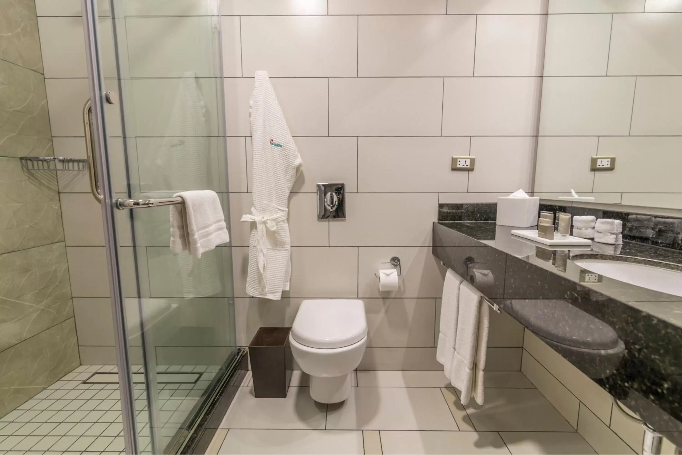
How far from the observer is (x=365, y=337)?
1306 mm

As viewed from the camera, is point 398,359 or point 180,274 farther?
point 398,359

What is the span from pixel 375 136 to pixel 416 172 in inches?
12.5

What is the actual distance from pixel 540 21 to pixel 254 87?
1632 millimetres

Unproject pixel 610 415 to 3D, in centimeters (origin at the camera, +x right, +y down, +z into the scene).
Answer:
(114, 79, 117)

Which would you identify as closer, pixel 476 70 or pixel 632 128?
pixel 632 128

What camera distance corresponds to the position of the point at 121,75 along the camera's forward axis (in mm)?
866

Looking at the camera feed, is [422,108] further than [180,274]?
Yes

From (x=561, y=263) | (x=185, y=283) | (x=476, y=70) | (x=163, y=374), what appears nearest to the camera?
(x=561, y=263)

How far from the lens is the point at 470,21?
153 centimetres

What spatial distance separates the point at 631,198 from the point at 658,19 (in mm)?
666

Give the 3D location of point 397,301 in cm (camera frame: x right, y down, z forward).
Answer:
(35, 46, 173)

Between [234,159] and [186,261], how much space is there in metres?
0.68

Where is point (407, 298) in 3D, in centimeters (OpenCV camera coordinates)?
(42, 44, 173)

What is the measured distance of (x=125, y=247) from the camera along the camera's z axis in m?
0.88

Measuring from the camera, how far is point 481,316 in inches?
46.6

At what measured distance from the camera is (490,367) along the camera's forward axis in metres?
1.77

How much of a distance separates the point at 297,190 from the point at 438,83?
39.9 inches

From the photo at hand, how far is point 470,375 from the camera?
121 centimetres

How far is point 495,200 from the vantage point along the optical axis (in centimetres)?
167

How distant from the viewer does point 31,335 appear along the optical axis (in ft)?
4.96

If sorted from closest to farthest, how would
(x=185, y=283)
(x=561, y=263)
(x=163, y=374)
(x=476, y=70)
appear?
1. (x=561, y=263)
2. (x=163, y=374)
3. (x=185, y=283)
4. (x=476, y=70)

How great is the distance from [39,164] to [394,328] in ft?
7.36
